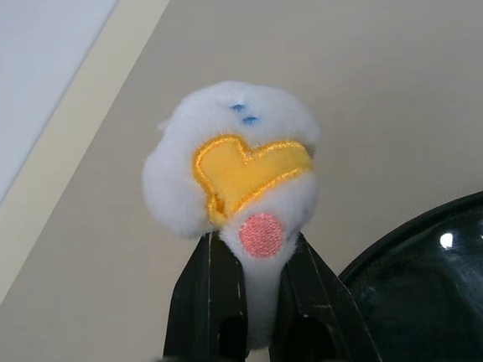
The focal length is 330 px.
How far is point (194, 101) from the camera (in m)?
0.083
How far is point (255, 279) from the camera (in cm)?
6.9
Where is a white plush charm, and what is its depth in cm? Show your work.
Position in the image: (228, 171)
Edge pixels: (143, 178), (299, 230)
Apparent span = √((299 - 143)² + (230 - 178)²) = 164 px
True span ≈ 3.9 cm
Depth = focal length · true span / apparent span = 330 · 3.9 / 164 = 7.8 cm
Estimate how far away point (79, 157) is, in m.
0.347
